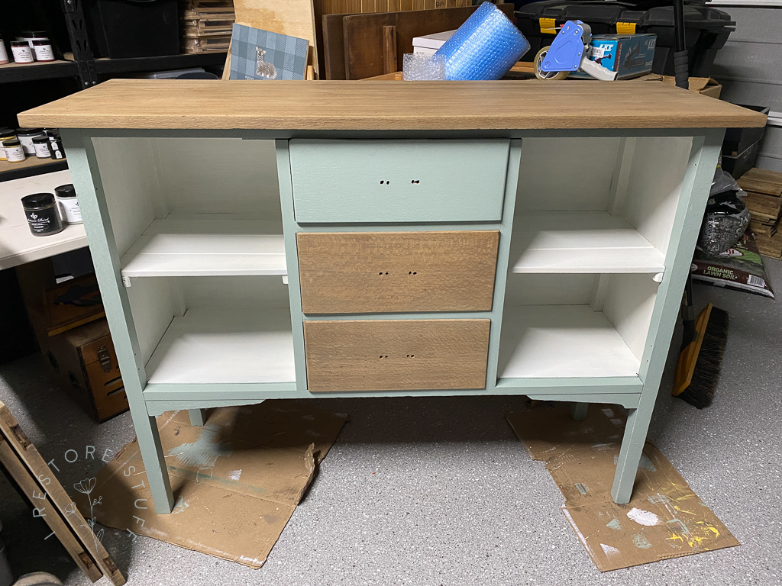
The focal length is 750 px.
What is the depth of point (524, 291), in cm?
180.5
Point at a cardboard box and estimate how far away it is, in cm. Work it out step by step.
Position in the image: (624, 53)
Endpoints: (592, 50), (654, 56)
Span in pixels = sqrt((654 - 592)^2 + (56 - 50)^2) = 62 px
Actual span ≈ 15.4 cm
Depth = focal length * actual span / span in pixels = 750 * 15.4 / 62 = 186.3 cm
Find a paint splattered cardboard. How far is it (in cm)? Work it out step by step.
Position in the image: (223, 478)
Endpoints: (98, 520), (347, 417)
Span in pixels = sqrt((347 - 98)^2 + (520 - 417)^2) = 269 px
Actual span ≈ 61.7 cm
Depth = focal length * actual span / span in pixels = 750 * 61.7 / 269 = 172.0 cm
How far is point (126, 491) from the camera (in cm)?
166.9
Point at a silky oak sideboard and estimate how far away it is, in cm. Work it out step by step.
Position in the image: (391, 238)
Endpoints: (90, 238), (692, 238)
Span in pixels = 692 - 90 = 602 px
Actual span ≈ 115.9 cm
Depth = focal length * actual span / span in pixels = 750 * 115.9 / 602 = 144.4 cm
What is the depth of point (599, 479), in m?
1.721
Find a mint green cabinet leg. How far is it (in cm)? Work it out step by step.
Position in the image: (116, 310)
Endpoints: (75, 131), (166, 513)
Span in pixels = sqrt((166 - 75)^2 + (513 - 131)^2) = 393 px
Actual span ≈ 72.3 cm
Depth = focal length * actual span / span in pixels = 750 * 72.3 / 393 = 138.0 cm
